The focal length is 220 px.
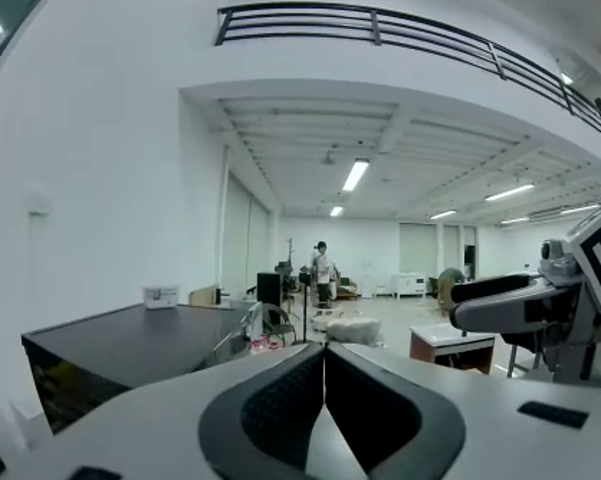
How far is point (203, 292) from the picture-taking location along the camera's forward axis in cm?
215.5

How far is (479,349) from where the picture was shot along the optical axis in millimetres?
1325

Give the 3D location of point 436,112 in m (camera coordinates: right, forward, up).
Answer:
(1.484, 1.903, 1.422)

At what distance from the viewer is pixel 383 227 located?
5270mm

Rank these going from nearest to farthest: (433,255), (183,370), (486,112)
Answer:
(183,370) < (486,112) < (433,255)

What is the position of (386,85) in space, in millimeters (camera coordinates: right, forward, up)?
(666, 1419, 1247)

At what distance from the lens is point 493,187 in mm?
3608

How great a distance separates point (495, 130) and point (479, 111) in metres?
0.925

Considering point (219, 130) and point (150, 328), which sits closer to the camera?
point (150, 328)

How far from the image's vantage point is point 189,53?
1.470 m

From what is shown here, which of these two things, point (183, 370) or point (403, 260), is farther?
point (403, 260)

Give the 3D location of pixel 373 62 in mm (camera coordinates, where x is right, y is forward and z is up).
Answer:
(584, 1436, 1502)

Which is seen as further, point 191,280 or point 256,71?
point 191,280

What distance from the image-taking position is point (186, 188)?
183.7 cm

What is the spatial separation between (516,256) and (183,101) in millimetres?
7867

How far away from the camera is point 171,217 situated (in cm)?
165.8

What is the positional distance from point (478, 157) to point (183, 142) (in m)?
3.997

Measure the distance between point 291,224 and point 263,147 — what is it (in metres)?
2.541

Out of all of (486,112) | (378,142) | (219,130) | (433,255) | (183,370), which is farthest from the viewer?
(433,255)

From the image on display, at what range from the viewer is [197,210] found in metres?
2.083

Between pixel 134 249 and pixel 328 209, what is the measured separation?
4.385m

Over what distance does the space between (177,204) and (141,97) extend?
88.9cm

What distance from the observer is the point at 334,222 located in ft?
17.697
